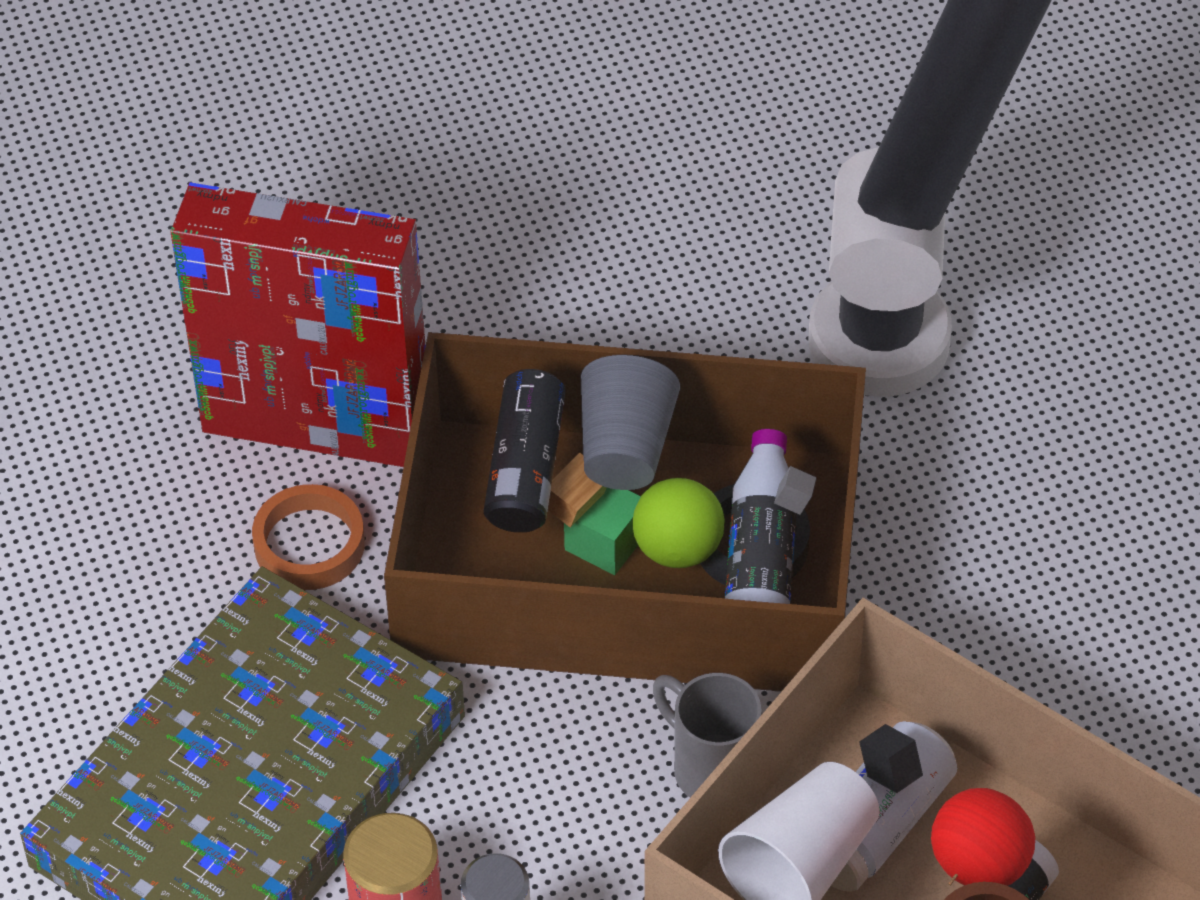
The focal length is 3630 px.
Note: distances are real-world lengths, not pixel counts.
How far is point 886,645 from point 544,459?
327 millimetres

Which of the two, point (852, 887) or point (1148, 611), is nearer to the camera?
point (852, 887)

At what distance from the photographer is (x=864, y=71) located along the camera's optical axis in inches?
137.60

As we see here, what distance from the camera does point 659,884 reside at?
2.857 m

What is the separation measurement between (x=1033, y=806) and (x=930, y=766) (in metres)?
0.105

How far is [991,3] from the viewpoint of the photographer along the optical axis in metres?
2.886

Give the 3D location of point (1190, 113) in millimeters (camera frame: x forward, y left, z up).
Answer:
(3458, -562, 320)

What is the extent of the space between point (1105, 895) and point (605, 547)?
51.9 centimetres

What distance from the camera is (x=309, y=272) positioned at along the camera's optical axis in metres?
3.021

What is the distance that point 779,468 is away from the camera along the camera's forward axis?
309.7cm

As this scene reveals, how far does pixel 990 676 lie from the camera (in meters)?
2.929

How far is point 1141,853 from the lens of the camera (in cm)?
295.8

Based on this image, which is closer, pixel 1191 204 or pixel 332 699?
pixel 332 699

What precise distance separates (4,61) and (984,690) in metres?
1.200

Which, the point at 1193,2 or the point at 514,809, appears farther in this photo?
the point at 1193,2

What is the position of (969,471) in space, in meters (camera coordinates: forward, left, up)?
(3.204, -0.326, -0.019)

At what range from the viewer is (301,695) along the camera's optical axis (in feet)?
9.852
